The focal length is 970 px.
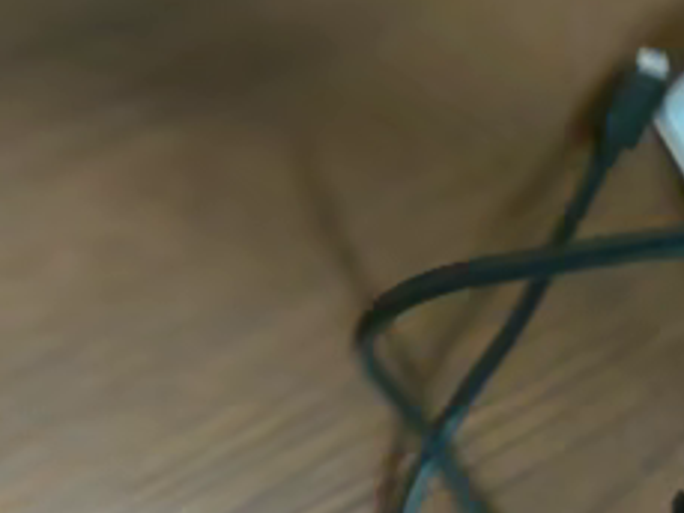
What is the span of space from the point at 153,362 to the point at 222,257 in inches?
1.25

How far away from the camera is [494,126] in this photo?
0.890 feet

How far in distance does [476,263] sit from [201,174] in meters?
0.075

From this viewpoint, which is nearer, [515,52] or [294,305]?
[294,305]

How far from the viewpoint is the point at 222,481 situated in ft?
0.803

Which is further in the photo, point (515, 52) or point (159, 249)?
point (515, 52)

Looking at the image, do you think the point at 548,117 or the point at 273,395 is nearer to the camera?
the point at 273,395

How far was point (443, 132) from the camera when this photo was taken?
0.268 metres

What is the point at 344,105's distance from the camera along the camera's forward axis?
262mm

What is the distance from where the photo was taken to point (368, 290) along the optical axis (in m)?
0.259

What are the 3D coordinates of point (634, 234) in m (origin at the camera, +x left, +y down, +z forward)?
(-0.073, -0.006, 0.263)

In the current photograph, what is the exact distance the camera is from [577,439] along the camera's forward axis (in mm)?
269

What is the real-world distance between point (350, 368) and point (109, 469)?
2.61 inches

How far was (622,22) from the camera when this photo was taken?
11.11 inches

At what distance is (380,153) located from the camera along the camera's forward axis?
263 millimetres

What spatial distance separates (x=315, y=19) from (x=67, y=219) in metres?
0.086

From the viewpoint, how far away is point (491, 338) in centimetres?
26.5

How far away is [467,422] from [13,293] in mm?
121

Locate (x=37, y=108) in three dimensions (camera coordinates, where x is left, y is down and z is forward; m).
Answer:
(0.079, -0.038, 0.241)

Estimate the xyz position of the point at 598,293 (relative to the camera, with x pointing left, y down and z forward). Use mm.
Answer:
(-66, 9, 275)

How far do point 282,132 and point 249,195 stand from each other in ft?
0.063
